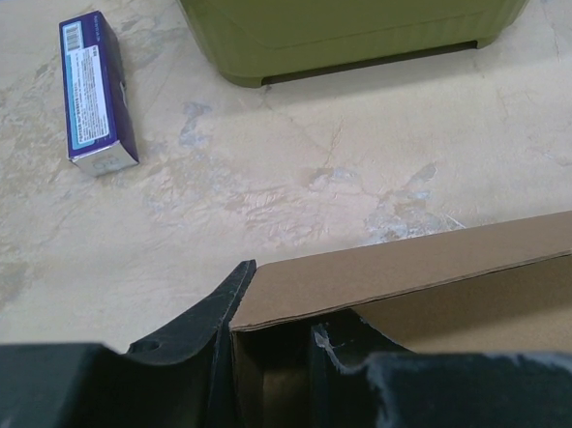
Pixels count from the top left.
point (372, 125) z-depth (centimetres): 37.3
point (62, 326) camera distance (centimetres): 32.9
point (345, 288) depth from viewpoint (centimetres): 11.3
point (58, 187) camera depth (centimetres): 38.5
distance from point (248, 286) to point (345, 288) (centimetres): 3.2
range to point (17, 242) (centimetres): 36.6
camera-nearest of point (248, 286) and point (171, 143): point (248, 286)
